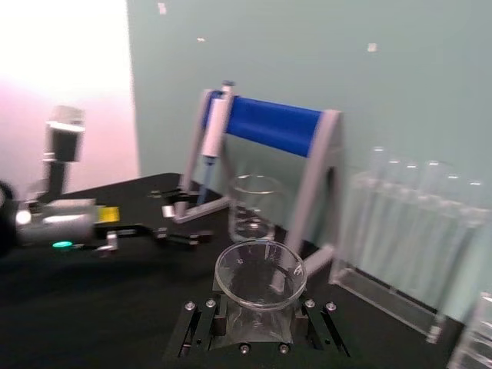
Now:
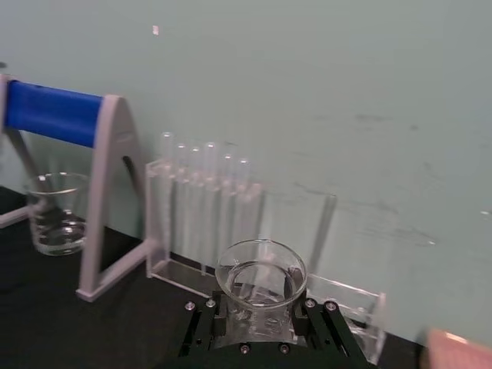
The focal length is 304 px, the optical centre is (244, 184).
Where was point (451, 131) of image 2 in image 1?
out of view
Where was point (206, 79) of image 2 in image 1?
[426, 95]
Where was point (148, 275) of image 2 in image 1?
[330, 281]
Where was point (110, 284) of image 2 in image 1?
hidden
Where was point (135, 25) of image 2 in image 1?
[351, 44]
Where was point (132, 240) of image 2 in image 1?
[308, 245]
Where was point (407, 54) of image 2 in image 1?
out of view
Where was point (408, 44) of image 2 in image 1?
out of view
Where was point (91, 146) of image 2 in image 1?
[305, 155]
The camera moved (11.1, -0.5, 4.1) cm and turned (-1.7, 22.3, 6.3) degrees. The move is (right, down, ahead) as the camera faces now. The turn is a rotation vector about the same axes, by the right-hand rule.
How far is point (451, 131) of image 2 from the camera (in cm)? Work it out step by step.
Match in image 1: out of view, so can't triangulate
Depth by eye: about 31.9 cm
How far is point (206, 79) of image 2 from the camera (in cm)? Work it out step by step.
Match in image 1: (426, 95)
Lens distortion: small
With the camera's turn undone = (426, 95) rotated by (1.7, -22.3, -6.3) degrees = (282, 86)
Disparity in x = 282 - 206 = 76 px
Pixels from centre = 282 - 244 = 38 px
Depth = (focal length * move right - pixels from centre * move ahead) / disparity = (304 * 11.1 - 38 * 4.1) / 76 = (3374.4 - 155.8) / 76 = 3218.6 / 76 = 42.4 cm
